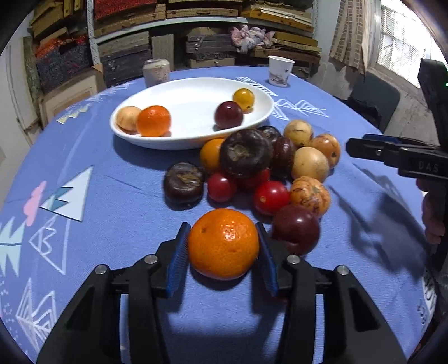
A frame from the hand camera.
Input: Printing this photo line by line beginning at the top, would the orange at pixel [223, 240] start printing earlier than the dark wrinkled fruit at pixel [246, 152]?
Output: No.
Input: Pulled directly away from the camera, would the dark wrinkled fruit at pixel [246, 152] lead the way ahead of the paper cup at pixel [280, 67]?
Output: No.
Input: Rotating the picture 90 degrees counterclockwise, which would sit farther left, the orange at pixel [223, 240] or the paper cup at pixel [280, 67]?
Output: The paper cup.
